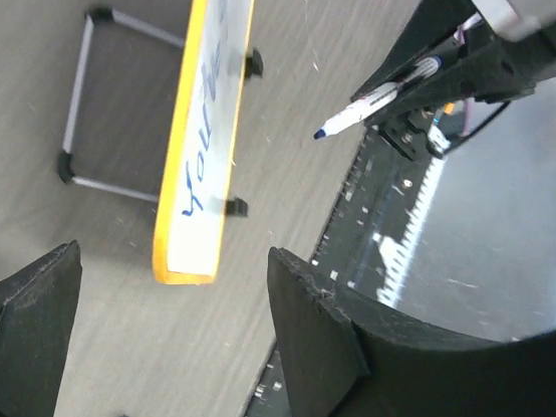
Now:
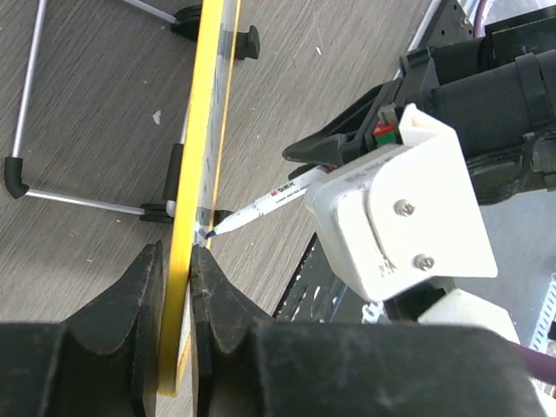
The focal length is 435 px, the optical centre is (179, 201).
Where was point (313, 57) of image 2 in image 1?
[311, 73]
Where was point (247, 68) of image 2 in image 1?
[253, 84]
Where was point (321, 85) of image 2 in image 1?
[320, 95]
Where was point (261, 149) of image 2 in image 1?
[271, 150]
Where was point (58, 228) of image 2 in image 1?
[106, 216]
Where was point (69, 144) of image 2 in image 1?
[112, 148]
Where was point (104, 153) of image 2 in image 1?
[140, 154]
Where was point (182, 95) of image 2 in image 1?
hidden
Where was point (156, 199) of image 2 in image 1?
hidden
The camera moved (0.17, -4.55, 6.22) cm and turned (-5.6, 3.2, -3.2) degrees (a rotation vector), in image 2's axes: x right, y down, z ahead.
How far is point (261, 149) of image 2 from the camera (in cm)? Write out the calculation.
Same point in image 1: (271, 150)
Lens distortion: small
Without the rotation = (271, 150) rotated by (5.6, -3.2, 3.2) degrees = (251, 112)
Parallax in y = 112 - 149 = -37 px
Pixels from centre = 112 - 201 = -89 px
Depth = (focal length × move down - pixels from centre × move ahead) / parallax = (435 × (-4.55) - (-89) × 6.22) / (-37) = (-1979.25 - (-553.58)) / (-37) = -1425.67 / (-37) = 38.5 cm
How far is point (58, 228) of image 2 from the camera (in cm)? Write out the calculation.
Same point in image 1: (106, 216)
Lens distortion: small
Without the rotation = (106, 216) rotated by (5.6, -3.2, 3.2) degrees = (81, 169)
Parallax in y = 169 - 228 = -59 px
Pixels from centre = 169 - 201 = -32 px
Depth = (focal length × move down - pixels from centre × move ahead) / parallax = (435 × (-4.55) - (-32) × 6.22) / (-59) = (-1979.25 - (-199.04)) / (-59) = -1780.21 / (-59) = 30.2 cm
